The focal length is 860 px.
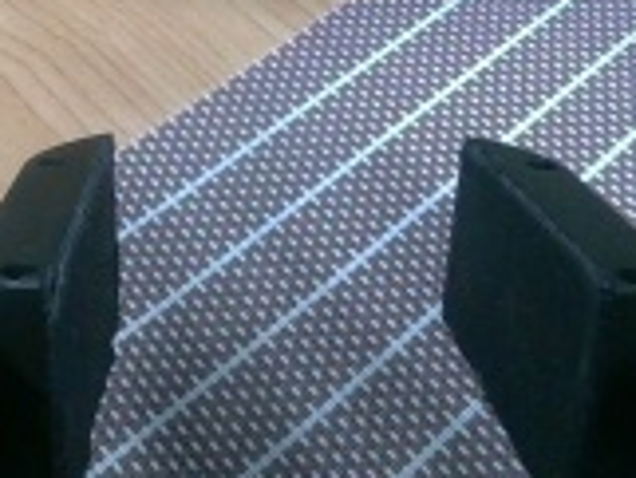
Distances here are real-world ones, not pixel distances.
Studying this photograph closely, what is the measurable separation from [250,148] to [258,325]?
0.099 ft

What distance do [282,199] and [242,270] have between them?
0.014 m

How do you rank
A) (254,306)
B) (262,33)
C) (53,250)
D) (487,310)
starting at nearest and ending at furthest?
(53,250)
(487,310)
(254,306)
(262,33)

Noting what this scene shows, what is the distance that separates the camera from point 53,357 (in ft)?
0.225

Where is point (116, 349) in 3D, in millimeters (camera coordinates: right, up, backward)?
(-28, -15, -119)

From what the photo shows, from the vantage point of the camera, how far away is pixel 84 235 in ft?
0.258

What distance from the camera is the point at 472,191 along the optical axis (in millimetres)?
95

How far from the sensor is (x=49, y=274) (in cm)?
6.8

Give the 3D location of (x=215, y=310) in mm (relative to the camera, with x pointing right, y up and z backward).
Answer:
(-15, -10, -123)

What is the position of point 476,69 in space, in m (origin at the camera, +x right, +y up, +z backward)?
(0.027, 0.029, -0.151)

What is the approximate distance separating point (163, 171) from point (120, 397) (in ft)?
0.119

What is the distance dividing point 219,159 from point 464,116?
0.136 feet

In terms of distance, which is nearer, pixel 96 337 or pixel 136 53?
pixel 96 337

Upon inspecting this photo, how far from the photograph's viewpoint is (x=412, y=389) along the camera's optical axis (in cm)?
12.2

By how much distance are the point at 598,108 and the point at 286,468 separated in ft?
0.263

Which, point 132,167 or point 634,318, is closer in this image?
point 634,318

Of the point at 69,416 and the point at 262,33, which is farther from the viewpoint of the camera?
the point at 262,33

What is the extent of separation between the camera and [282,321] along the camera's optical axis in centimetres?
12.4

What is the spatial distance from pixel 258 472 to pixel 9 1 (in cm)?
9.3

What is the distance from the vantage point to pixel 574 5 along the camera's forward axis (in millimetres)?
160

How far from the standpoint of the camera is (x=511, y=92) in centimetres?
14.9

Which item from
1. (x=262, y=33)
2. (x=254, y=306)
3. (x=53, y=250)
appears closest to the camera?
(x=53, y=250)

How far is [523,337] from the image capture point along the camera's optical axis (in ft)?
0.281
